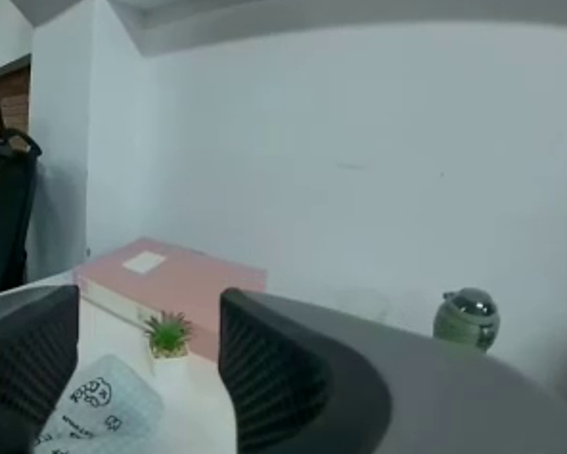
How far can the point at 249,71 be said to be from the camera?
24.36 inches

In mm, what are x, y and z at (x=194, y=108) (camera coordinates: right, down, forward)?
(-216, -304, 680)

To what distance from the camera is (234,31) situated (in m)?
0.60

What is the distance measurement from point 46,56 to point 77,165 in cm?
42.0

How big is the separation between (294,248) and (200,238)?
0.827ft

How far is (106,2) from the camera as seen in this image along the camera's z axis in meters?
0.52

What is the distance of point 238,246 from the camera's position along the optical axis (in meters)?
0.74

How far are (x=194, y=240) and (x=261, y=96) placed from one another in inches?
16.44

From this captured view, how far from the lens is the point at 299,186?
2.167ft

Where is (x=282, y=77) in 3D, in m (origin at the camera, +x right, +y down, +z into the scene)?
(0.016, -0.323, 0.605)

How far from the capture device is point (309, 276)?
0.70 m

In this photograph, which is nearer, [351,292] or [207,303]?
[207,303]

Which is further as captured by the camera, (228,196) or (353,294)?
(228,196)

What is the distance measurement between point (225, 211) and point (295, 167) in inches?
8.26

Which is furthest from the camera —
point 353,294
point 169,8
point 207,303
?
point 169,8

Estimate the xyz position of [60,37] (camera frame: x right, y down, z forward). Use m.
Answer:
(-0.630, -0.559, 0.550)

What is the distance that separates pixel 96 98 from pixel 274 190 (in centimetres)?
52.2

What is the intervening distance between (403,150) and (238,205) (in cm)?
37.9

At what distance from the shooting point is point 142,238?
2.223 ft

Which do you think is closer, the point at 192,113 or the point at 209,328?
the point at 209,328

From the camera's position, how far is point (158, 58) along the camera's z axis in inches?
26.36

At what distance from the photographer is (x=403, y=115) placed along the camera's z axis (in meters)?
0.57

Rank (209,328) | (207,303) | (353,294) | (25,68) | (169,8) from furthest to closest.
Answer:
1. (25,68)
2. (169,8)
3. (353,294)
4. (207,303)
5. (209,328)
